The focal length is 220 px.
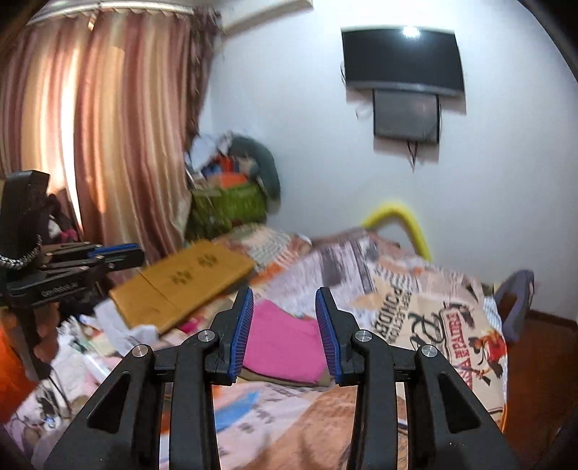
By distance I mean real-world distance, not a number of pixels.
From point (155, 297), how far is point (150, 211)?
1.073 m

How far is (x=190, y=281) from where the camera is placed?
0.733 metres

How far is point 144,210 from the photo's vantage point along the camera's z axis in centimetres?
144.4

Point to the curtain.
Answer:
(90, 127)

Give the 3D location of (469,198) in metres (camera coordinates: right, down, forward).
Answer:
(1.124, -0.249, 0.972)

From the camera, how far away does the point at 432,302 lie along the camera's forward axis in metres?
0.499

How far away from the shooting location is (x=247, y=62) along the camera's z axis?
1.453 meters

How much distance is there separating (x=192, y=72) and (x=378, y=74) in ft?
5.177

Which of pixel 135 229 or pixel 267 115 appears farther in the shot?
pixel 267 115

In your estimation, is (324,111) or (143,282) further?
(324,111)

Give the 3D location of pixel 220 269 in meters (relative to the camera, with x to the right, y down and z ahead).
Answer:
(-0.230, 0.110, 0.808)

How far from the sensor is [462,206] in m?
1.016

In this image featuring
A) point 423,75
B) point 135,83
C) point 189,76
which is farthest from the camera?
point 189,76

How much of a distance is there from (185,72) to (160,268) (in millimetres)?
1779

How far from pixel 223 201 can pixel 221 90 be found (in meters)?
1.182

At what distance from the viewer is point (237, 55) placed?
146.5 cm

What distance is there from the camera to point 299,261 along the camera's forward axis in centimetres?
75.9

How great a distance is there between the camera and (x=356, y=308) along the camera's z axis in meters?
0.547
